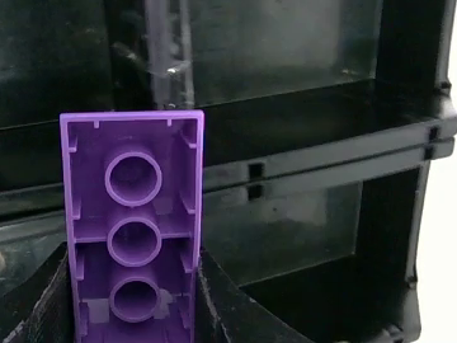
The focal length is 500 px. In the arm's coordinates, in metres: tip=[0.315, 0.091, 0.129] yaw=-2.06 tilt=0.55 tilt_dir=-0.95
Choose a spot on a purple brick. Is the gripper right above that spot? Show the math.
Purple brick: pixel (133, 248)
Where the gripper would land: (138, 252)
Gap right in the image: about -0.003 m
Gap up in the image: about 0.006 m
Image right, in the arm's axes = (cos(yaw), sin(yaw)) = (cos(-2.06), sin(-2.06)) = (-0.470, -0.883)
Image up, in the arm's axes = (-sin(yaw), cos(yaw)) = (0.883, -0.470)
Move = gap right * image right + gap up * image up = -0.003 * (-0.470, -0.883) + 0.006 * (0.883, -0.470) = (0.007, 0.000) m
Goal = tip + move = (0.315, 0.091) + (0.007, 0.000) = (0.322, 0.091) m
Distance to move = sqrt(0.007^2 + 0.000^2) = 0.007 m
Lined up (within 0.02 m)? 0.007 < 0.02, so yes
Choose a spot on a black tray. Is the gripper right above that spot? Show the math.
Black tray: pixel (312, 140)
Where the gripper would land: (138, 252)
Gap right in the image: about 0.086 m
Gap up in the image: about 0.014 m
Image right, in the arm's axes = (cos(yaw), sin(yaw)) = (cos(-2.06), sin(-2.06)) = (-0.470, -0.883)
Image up, in the arm's axes = (-sin(yaw), cos(yaw)) = (0.883, -0.470)
Move = gap right * image right + gap up * image up = 0.086 * (-0.470, -0.883) + 0.014 * (0.883, -0.470) = (-0.028, -0.083) m
Goal = tip + move = (0.315, 0.091) + (-0.028, -0.083) = (0.287, 0.008) m
Distance to move = sqrt((-0.028)^2 + (-0.083)^2) = 0.088 m
Lined up (within 0.02 m)? 0.088 >= 0.02, so no
